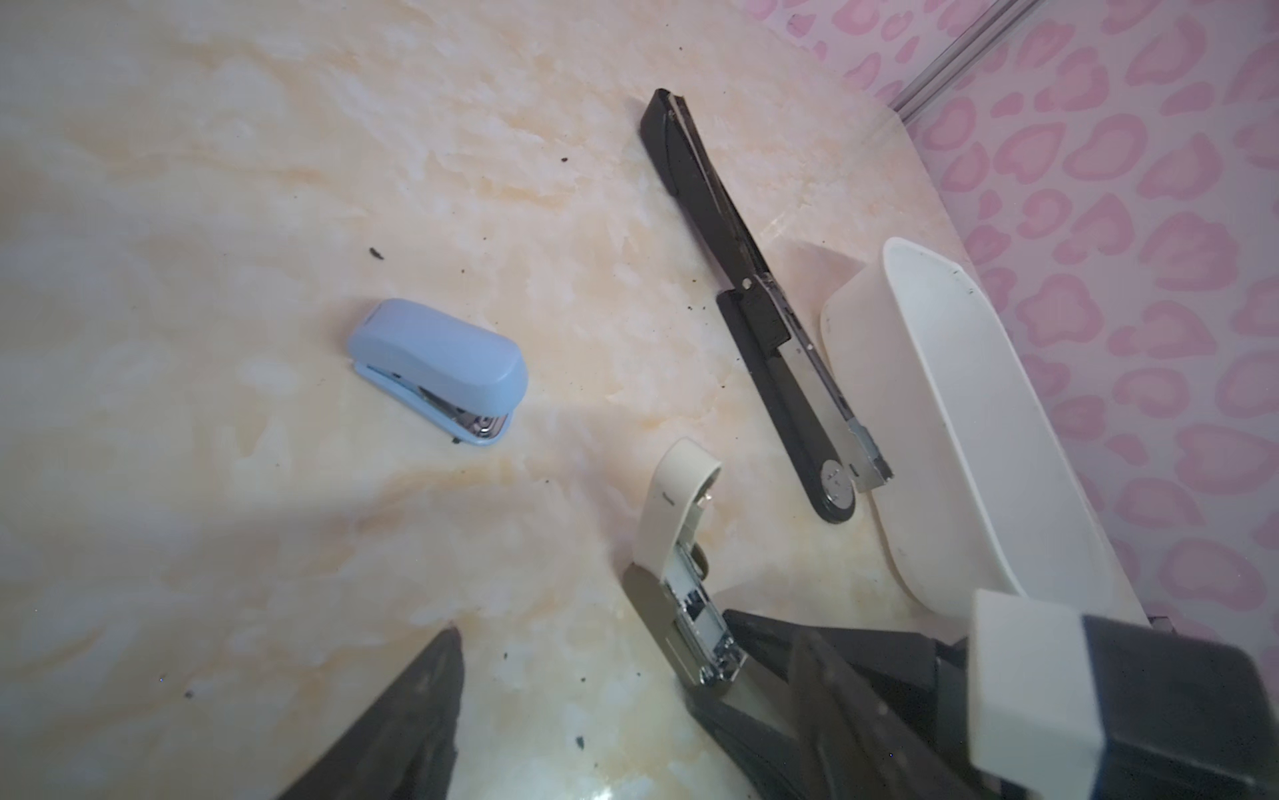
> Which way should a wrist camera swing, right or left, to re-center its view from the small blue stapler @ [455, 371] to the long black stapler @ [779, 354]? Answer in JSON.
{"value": "right"}
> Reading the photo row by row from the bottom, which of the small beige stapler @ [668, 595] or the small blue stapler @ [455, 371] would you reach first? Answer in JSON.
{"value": "the small beige stapler"}
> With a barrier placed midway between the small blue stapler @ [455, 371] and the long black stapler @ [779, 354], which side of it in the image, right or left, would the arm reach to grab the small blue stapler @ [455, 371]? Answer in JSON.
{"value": "left"}
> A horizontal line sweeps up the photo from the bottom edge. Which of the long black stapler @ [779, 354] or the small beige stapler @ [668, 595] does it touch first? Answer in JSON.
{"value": "the small beige stapler"}
